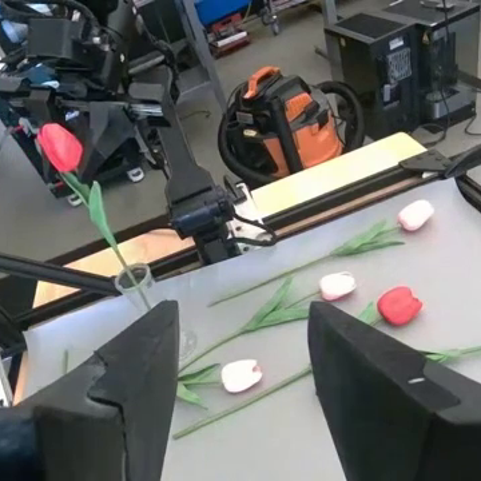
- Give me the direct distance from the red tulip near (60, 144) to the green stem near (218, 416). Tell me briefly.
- About 34.3 centimeters, straight-line.
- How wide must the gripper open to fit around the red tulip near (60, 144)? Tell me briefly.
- 3.3 centimeters or so.
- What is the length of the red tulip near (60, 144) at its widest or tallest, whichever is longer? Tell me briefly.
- Around 5.0 centimeters long.
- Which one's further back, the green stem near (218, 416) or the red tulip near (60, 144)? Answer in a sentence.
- The green stem is further.
